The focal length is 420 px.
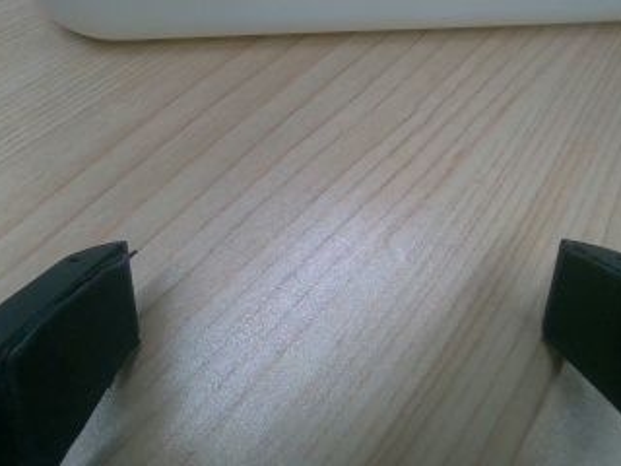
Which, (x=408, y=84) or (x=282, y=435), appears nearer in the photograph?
(x=282, y=435)

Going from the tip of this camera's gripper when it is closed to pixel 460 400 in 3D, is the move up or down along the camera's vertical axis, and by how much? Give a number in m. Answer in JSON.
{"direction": "down", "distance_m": 0.029}

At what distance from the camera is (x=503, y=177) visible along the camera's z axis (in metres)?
0.119

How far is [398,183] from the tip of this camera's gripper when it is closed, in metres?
0.028

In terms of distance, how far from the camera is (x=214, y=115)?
0.125 metres

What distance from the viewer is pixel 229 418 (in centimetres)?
8.9

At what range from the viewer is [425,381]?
0.094 meters

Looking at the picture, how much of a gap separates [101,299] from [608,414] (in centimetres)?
10.6

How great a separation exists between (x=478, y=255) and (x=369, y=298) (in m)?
0.031

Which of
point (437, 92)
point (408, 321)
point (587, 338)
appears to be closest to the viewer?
point (587, 338)

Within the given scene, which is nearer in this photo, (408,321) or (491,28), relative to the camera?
(408,321)

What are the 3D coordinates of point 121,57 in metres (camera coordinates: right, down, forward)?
(-0.062, -0.057, 0.135)

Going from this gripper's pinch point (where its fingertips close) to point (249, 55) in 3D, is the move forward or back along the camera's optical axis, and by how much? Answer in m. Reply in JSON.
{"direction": "forward", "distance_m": 0.023}

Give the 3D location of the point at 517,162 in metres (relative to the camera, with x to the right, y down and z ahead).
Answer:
(0.059, -0.020, 0.121)

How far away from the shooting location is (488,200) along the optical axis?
11.5 centimetres

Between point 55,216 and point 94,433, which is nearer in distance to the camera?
point 94,433

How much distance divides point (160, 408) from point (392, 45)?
0.418 ft

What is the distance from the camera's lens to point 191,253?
0.105m

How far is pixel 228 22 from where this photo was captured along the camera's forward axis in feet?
0.468

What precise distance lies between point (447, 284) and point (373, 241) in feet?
0.068

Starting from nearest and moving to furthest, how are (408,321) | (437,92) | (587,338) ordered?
(587,338), (408,321), (437,92)

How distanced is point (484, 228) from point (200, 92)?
92 millimetres

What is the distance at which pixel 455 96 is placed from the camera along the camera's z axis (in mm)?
131

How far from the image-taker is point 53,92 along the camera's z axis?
0.127 metres

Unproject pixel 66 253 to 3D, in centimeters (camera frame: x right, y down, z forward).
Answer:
(-6.2, 0.5, 10.4)

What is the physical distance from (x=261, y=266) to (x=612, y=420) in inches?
3.32

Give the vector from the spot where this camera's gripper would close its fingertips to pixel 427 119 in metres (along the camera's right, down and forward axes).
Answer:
(0.029, -0.041, 0.013)
